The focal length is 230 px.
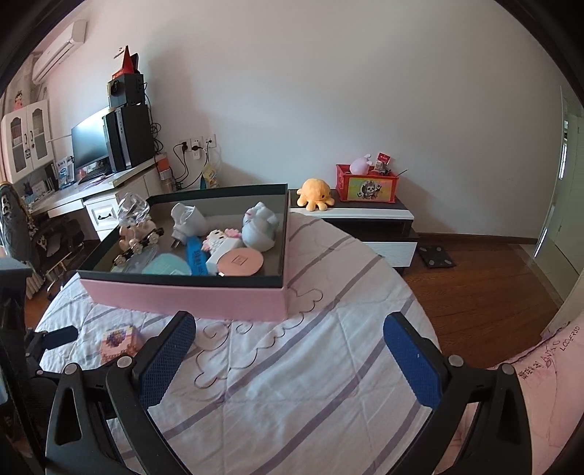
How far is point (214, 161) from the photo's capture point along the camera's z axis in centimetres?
126.1

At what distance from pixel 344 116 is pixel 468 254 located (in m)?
1.39

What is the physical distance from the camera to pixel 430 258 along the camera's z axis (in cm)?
133.0

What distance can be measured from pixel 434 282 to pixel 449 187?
0.71 metres

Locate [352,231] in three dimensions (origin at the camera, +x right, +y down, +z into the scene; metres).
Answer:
(0.333, -0.096, 1.134)

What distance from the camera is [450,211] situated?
1384mm

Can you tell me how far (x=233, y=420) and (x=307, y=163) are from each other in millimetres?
1316

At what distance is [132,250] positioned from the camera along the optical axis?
0.25 metres

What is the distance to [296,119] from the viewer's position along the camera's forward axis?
1.12 m

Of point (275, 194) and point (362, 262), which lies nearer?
point (362, 262)

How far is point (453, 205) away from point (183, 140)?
1.95 meters

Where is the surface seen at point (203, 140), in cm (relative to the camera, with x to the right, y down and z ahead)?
(-51.4, -66.6, 118.3)

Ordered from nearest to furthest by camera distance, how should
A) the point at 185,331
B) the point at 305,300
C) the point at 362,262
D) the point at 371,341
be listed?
the point at 185,331 → the point at 371,341 → the point at 305,300 → the point at 362,262

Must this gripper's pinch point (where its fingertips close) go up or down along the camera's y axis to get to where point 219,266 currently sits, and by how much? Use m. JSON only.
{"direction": "up", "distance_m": 0.021}

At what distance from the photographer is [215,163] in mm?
1269

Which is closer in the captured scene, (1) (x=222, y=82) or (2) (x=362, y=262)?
(2) (x=362, y=262)

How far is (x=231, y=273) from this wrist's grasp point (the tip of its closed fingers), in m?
0.08

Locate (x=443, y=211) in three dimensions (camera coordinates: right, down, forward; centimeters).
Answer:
(118.0, -29.4, 138.9)

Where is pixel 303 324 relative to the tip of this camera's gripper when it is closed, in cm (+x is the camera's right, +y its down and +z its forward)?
(1.4, 3.4, 7.7)

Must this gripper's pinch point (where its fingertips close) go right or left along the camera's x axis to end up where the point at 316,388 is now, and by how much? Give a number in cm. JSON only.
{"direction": "right", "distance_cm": 2.1}

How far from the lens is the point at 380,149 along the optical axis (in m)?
1.19

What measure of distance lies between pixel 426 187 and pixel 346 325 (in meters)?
1.51

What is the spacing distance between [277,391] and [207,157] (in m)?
1.34

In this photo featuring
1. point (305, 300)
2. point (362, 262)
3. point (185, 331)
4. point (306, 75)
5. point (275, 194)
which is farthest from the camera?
point (306, 75)

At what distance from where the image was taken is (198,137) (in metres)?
1.17

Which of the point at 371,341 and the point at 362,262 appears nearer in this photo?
the point at 371,341

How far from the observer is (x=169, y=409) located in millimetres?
132
